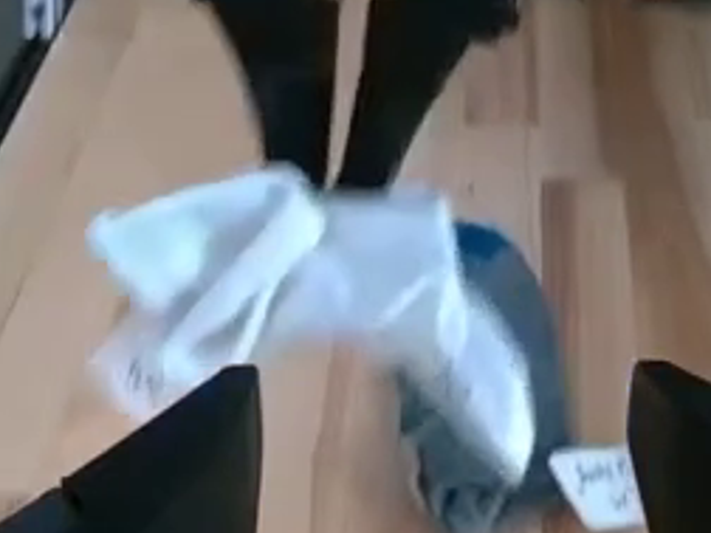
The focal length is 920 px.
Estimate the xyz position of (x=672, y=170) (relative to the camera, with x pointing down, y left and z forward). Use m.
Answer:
(-0.053, -0.175, 0.499)

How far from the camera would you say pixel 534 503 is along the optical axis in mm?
383

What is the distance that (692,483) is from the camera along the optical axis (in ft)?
0.291

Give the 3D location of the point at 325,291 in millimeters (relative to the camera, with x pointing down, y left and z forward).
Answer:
(5, 6, 190)

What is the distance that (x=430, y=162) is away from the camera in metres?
0.515

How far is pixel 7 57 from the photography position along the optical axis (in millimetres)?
604

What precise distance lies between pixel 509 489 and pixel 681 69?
30.4cm

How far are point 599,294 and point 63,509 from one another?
1.340 feet

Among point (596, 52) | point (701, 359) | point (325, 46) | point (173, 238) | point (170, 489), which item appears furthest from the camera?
point (596, 52)

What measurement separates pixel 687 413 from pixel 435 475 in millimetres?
300

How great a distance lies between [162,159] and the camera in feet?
1.751

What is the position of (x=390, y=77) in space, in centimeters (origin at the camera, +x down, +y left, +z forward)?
(-4.1, -0.8, 19.5)

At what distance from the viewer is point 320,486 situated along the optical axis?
1.319ft

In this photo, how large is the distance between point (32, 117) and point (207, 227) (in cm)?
42.9

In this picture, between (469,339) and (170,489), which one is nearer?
(170,489)

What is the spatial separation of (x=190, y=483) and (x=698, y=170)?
0.474m

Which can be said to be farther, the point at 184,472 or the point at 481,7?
the point at 481,7

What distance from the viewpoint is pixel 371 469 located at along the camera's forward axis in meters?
0.405

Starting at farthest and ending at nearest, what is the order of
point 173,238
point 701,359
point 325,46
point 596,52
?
1. point 596,52
2. point 701,359
3. point 325,46
4. point 173,238

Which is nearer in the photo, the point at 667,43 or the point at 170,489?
the point at 170,489

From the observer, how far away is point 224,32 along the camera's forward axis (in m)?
0.196

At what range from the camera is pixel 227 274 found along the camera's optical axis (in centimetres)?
18.3

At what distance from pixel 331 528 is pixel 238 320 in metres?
0.228
